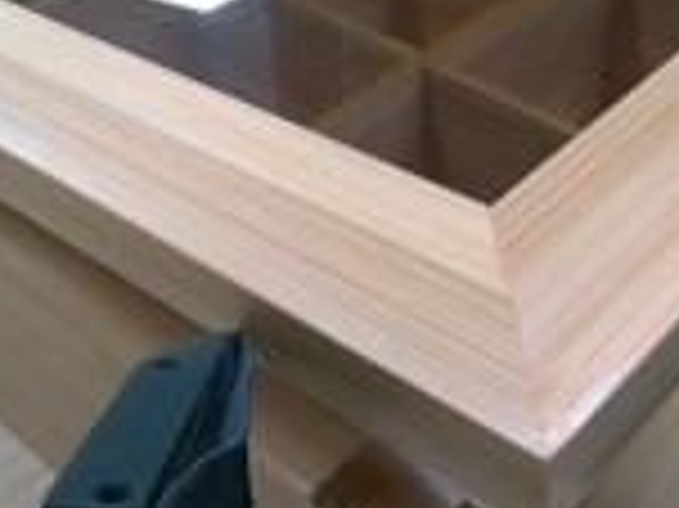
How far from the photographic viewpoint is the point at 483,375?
0.085 meters

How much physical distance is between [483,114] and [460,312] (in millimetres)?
91

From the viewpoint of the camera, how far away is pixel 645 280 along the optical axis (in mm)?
92

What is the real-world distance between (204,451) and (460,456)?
0.076ft

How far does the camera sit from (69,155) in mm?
120

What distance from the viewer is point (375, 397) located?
0.298 ft

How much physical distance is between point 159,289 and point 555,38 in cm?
13.0

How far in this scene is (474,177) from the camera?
18.4 cm

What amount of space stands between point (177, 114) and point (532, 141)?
69 millimetres

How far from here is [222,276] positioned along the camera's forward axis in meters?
0.098

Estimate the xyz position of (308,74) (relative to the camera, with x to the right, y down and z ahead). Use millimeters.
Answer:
(-6, -36, 206)

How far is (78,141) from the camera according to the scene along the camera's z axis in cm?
12.3

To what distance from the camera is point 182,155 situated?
11.8cm

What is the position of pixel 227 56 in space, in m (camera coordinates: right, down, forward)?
(-0.025, -0.044, 0.227)

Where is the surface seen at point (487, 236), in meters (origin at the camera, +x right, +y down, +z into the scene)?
(0.015, -0.002, 0.099)

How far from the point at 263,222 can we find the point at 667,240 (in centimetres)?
4.1

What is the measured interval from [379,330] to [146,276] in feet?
0.112

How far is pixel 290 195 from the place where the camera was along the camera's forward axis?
0.107 metres
